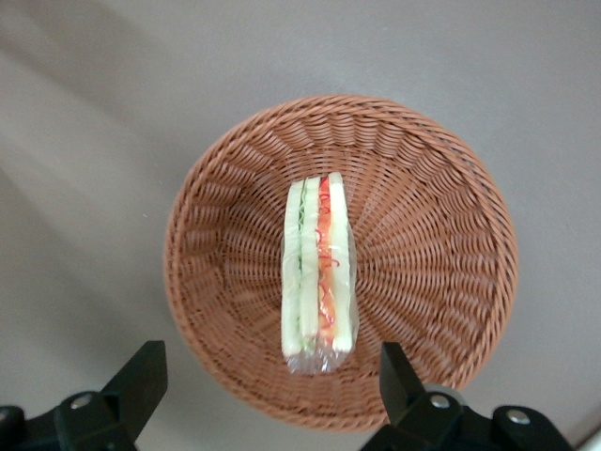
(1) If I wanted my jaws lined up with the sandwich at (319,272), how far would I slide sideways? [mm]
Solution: Maybe 25 mm to the right.
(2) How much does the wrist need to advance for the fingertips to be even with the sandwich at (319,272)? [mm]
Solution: 98 mm ahead.
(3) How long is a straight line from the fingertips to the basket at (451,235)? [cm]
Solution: 22.7 cm.
